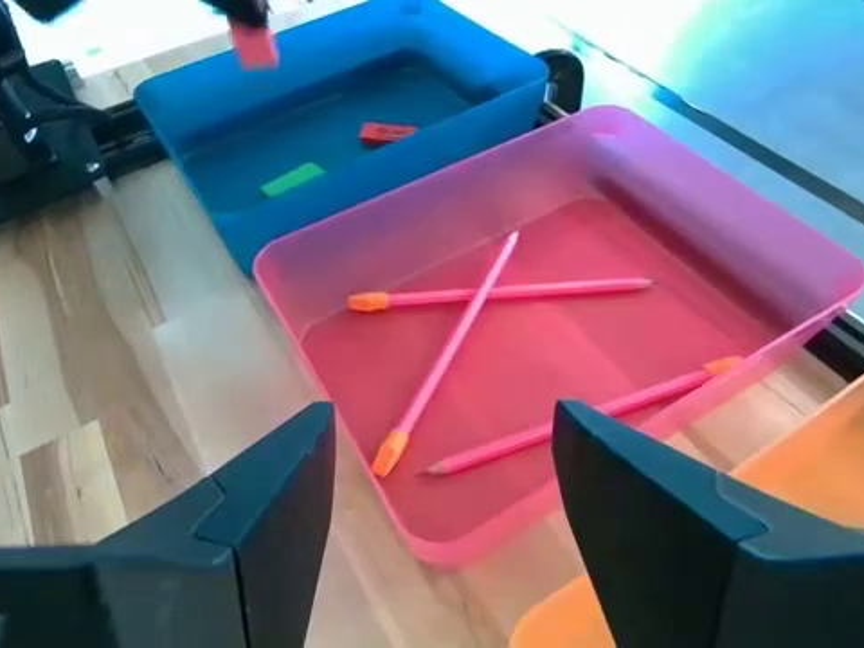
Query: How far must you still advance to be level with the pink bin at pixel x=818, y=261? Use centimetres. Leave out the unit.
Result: 19.0
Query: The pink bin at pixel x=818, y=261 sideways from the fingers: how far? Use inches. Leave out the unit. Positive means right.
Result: 8.0
